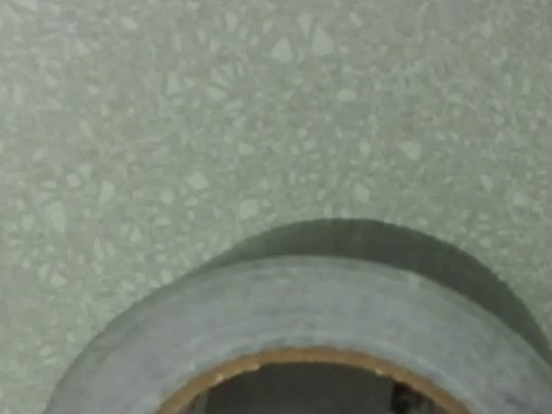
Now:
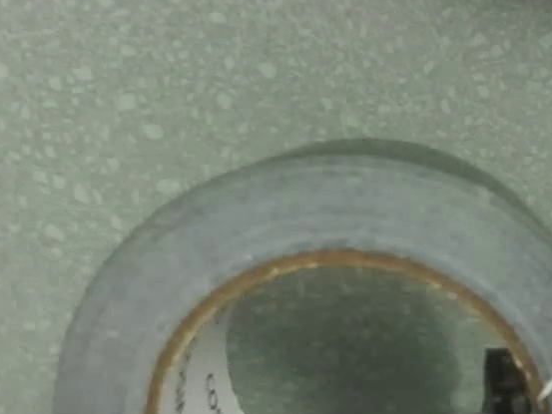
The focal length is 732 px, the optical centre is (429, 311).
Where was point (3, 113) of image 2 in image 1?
[110, 238]
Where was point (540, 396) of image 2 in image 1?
moved
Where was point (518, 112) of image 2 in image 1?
out of view
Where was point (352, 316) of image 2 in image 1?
out of view
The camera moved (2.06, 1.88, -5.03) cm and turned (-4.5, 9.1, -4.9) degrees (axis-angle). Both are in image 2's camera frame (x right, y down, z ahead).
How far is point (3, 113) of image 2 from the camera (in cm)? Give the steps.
In image 1: (110, 238)
Lens distortion: small
Corrected for the turn = (110, 238) rotated by (4.5, -9.1, 4.9) degrees = (-34, 135)
Disparity in x = -34 - 3 = -37 px
Pixels from centre = -34 - 429 = -463 px
Depth = (focal length × move right - pixels from centre × move ahead) / disparity = (732 × 2.06 - (-463) × (-5.03)) / (-37) = (1507.92 - 2328.89) / (-37) = -820.97 / (-37) = 22.2 cm
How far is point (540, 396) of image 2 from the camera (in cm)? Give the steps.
In image 1: it moved, so can't triangulate
Estimated depth ≈ 14.7 cm
